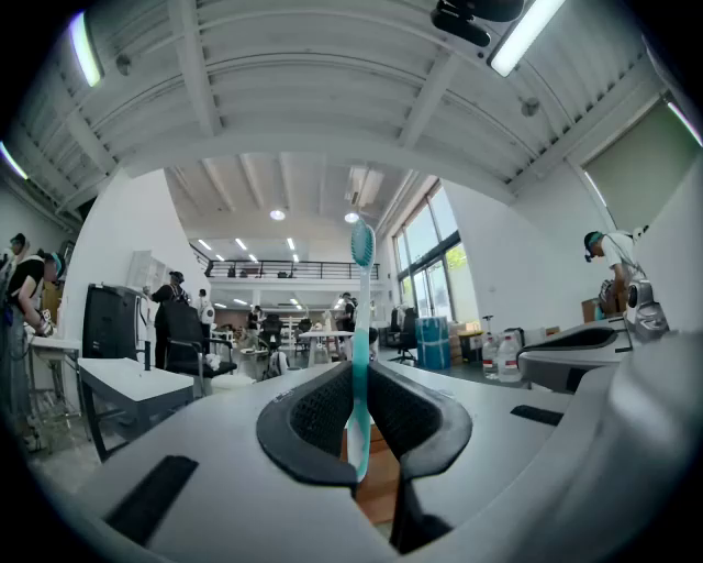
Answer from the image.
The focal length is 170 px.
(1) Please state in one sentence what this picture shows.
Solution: A fisheye view shows a teal and white toothbrush held upright between the black jaws of a gripper, with a large, bright workspace and several people in the background.
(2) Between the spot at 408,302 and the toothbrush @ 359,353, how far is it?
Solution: approx 5.75 m
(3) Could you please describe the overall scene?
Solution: The setting is a spacious indoor workspace with white walls, a white beamed ceiling, bright strip lights and tall windows. Several people are standing around the room among tables and black office chairs, and a railing runs along an upper level at the back. In the foreground, a grey gripper with black jaws is holding an item upright.
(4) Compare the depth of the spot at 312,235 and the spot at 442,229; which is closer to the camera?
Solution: The spot at 442,229 is closer to the camera.
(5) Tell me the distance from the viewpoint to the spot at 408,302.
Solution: Somewhere near 5.52 m.
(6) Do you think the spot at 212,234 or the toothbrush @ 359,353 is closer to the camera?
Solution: The toothbrush @ 359,353 is closer.
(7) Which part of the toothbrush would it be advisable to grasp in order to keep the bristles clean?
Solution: The handle, away from the bristles.
